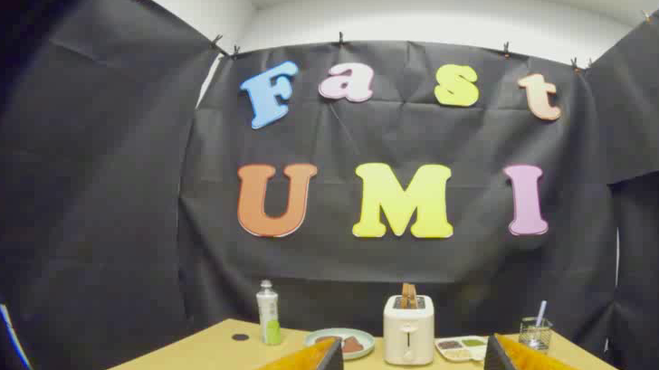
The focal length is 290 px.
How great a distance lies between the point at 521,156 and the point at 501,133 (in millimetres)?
134

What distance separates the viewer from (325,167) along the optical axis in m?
1.092

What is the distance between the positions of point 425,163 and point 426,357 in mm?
751

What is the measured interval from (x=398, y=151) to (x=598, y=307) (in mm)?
1090

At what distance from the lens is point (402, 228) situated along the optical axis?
959 millimetres

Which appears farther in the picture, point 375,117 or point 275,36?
point 275,36

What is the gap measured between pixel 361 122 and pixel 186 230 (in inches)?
33.37

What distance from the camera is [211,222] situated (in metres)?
1.077

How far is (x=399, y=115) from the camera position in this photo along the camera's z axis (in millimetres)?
1106

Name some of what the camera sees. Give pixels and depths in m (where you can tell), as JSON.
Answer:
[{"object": "small divided tray", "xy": [462, 346], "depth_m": 0.616}, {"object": "table", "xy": [176, 365]}, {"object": "clear glass", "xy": [535, 333]}]

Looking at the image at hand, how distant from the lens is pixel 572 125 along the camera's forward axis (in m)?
0.914

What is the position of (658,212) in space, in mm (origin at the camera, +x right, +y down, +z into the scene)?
(1081, 47, 496)

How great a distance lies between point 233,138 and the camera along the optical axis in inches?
47.43

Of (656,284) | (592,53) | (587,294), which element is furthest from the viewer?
(592,53)

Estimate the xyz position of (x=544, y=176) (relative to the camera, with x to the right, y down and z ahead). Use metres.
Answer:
(0.796, -0.064, 0.887)

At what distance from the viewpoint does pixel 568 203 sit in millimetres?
836

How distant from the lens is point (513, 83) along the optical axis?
3.453 ft

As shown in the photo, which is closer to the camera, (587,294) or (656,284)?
(656,284)
